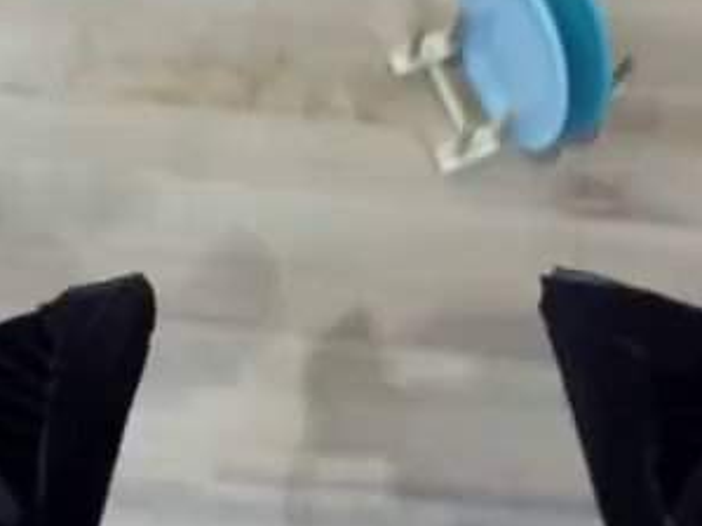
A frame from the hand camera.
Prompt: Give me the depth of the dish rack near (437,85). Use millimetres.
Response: 531 mm

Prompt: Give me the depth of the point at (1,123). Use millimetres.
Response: 533 mm

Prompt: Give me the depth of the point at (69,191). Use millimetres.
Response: 528 mm

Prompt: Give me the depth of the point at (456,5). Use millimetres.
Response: 503 mm

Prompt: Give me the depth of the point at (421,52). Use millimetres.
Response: 524 mm

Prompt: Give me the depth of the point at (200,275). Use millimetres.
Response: 522 mm

